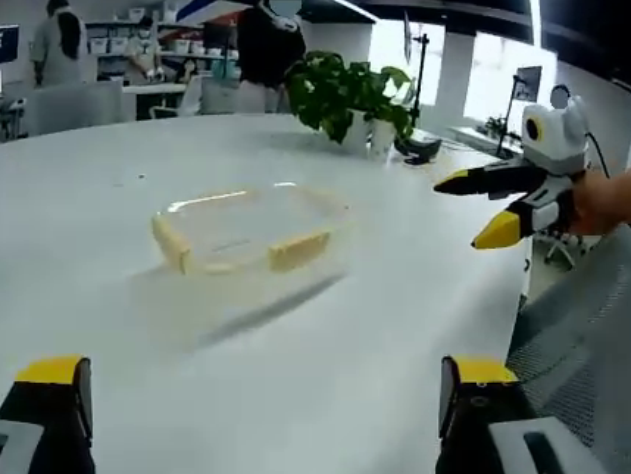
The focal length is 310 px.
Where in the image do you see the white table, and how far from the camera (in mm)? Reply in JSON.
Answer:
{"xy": [141, 345], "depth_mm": 206}

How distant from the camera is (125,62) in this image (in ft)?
13.995

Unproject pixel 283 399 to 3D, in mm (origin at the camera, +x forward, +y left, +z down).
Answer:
(197, 20, 115)

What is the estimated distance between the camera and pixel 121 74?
430.8 cm

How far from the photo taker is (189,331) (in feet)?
0.760

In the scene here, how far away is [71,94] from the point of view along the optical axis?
93.5cm

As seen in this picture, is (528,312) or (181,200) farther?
(181,200)

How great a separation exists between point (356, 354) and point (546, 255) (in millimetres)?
2971

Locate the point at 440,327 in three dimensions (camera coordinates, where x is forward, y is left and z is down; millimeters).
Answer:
(289, -128, 92)

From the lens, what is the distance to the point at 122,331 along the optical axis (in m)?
0.211

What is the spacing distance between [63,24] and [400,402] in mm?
2847

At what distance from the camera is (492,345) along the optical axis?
10.67 inches

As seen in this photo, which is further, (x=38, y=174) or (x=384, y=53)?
(x=384, y=53)

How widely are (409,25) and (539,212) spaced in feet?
7.611

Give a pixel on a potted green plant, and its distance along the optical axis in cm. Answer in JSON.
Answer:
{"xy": [350, 94], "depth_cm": 76.0}

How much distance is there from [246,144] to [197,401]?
2.358ft

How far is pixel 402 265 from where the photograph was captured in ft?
1.257

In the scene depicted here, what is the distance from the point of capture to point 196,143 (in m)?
0.756

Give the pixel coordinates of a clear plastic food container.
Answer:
[246, 231]

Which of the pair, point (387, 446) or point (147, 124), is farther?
point (147, 124)
